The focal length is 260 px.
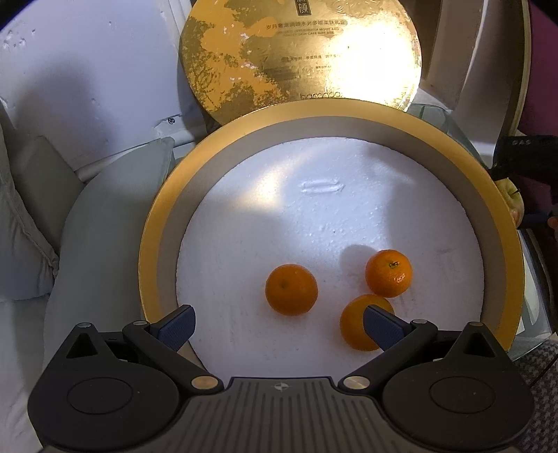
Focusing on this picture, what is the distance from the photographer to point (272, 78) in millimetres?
301

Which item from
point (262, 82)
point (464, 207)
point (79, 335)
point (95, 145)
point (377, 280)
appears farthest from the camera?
point (95, 145)

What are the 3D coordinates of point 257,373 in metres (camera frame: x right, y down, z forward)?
(-0.023, 0.115, 0.212)

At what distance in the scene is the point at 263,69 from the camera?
29.4 cm

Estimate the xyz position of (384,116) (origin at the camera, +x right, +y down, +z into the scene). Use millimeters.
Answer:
(129, -162, 282)

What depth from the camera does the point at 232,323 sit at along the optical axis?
23.6 centimetres

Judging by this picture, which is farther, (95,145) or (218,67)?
(95,145)

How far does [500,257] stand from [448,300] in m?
0.075

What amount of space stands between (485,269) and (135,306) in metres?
0.401

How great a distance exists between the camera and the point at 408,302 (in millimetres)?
226

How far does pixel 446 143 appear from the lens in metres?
0.245

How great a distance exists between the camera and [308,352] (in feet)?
0.709

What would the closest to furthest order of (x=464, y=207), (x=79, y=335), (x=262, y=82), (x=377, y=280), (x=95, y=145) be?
1. (x=79, y=335)
2. (x=377, y=280)
3. (x=464, y=207)
4. (x=262, y=82)
5. (x=95, y=145)

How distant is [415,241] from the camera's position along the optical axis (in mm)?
254

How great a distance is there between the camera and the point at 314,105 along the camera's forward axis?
0.292 metres

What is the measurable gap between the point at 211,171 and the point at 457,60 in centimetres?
52.1

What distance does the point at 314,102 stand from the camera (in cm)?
29.0

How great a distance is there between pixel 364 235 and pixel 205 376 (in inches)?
9.16

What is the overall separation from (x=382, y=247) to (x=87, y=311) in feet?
1.206

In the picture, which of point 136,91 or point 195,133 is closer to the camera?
point 136,91

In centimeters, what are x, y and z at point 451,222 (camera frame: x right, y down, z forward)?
(19.7, -2.6, 25.8)

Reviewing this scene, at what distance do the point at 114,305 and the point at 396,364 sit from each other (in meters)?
0.307
